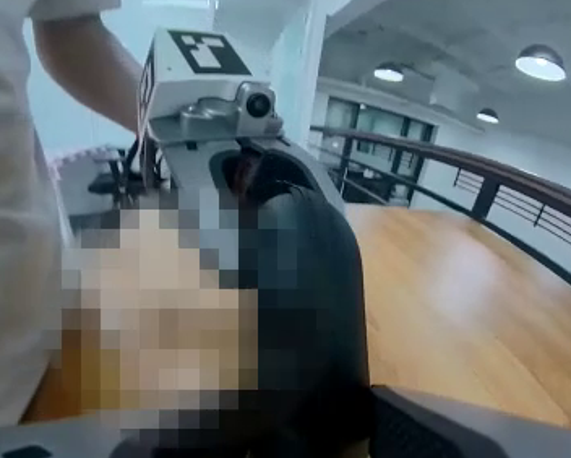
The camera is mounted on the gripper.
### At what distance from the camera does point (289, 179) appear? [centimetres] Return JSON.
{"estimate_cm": 18.6}

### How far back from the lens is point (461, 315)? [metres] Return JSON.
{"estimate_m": 0.276}

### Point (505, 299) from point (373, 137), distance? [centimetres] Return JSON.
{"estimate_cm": 145.0}

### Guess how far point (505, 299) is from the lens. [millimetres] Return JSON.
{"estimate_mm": 317}

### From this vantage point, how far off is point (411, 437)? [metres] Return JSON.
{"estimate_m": 0.050}

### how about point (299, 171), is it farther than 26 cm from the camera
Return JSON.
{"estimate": false}

